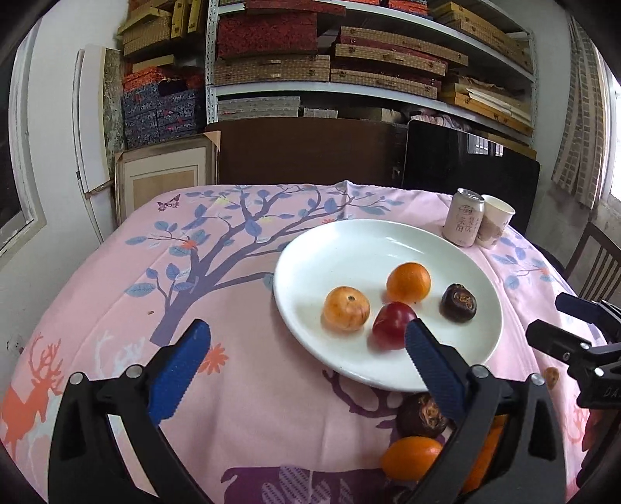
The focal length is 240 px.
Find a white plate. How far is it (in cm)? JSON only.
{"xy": [369, 248], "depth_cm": 31.6}
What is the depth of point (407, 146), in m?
0.91
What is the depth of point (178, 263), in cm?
29.2
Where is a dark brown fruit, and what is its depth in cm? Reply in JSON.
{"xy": [458, 302], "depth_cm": 20.9}
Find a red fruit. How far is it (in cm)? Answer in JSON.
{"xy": [392, 324], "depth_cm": 17.6}
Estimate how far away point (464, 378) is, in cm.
6.1
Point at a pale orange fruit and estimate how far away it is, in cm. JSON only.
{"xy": [346, 308], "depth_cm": 19.6}
